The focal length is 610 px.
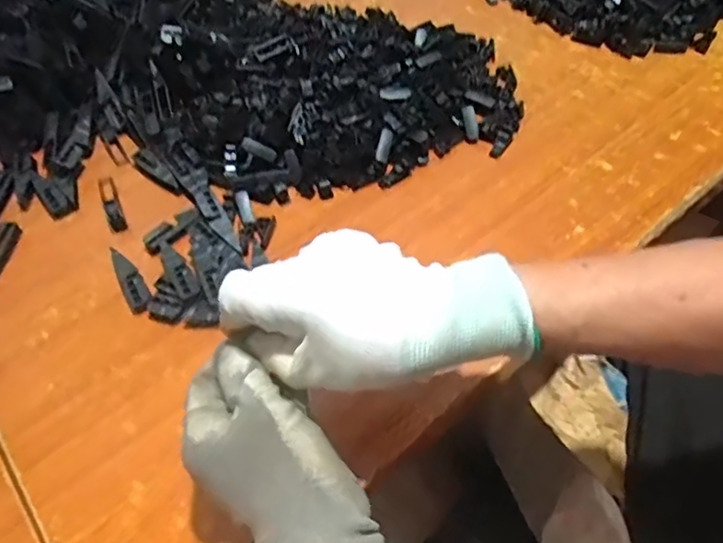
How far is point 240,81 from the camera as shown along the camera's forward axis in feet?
1.824

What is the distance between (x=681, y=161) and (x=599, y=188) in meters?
0.075

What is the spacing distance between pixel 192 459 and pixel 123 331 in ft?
0.604

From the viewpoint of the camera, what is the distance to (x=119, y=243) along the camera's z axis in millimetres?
504

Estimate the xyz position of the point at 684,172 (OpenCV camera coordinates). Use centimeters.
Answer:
(26.5, -8.1, 50.2)

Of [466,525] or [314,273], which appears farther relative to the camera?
[466,525]

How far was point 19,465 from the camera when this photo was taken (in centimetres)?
39.3

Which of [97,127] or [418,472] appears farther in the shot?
[418,472]

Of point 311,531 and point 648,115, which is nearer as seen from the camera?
point 311,531

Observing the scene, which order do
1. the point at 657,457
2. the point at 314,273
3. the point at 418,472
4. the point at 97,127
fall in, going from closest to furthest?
the point at 314,273 < the point at 657,457 < the point at 97,127 < the point at 418,472

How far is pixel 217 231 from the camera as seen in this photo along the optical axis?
48.6cm

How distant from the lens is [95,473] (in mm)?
387

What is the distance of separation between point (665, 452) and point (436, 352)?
0.329 meters

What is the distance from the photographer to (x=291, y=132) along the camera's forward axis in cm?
52.1

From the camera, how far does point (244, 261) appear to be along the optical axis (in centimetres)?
47.5

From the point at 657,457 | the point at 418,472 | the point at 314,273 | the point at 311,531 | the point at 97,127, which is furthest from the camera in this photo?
the point at 418,472

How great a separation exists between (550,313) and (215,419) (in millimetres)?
175

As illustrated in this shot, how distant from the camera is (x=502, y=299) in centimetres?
29.4

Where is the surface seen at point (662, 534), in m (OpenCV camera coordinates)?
(0.251, 0.219, 0.510)

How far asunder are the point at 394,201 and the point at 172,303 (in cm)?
19.6

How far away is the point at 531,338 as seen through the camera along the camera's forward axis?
29.1cm

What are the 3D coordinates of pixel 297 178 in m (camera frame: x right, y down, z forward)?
(-0.054, -0.080, 0.521)

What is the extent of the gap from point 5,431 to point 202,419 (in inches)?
7.27
